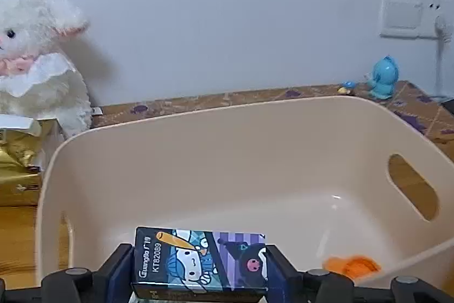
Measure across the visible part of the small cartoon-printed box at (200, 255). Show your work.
Physical size ≈ 2.4 cm
Edge pixels: (198, 301), (202, 230)
Size in pixels = √((202 − 198)² + (301 − 230)²) = 71 px
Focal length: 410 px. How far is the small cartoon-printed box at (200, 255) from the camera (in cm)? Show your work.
Depth = focal length × physical size ÷ size in pixels = 410 × 2.4 ÷ 71 = 13.9 cm
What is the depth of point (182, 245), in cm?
13.4
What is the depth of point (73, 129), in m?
0.499
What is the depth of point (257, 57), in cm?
63.0
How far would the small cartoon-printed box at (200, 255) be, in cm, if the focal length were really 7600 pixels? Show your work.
Depth = focal length × physical size ÷ size in pixels = 7600 × 2.4 ÷ 71 = 256.9 cm
